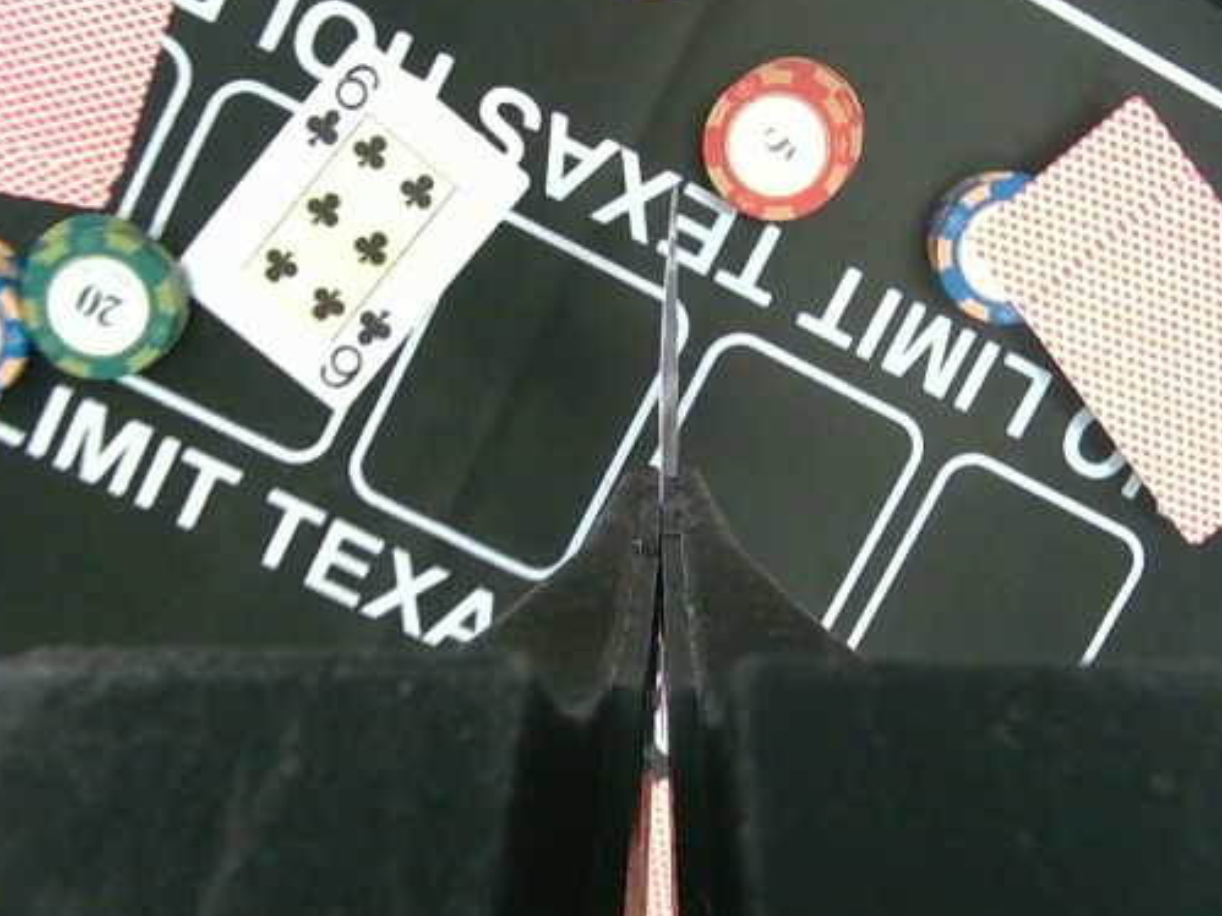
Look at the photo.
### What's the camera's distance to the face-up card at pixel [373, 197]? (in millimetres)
273 mm

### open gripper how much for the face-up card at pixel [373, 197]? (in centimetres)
8.7 cm

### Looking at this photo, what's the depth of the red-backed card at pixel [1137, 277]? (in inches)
10.5 in

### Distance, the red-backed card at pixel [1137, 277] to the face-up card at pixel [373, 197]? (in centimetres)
21.7 cm

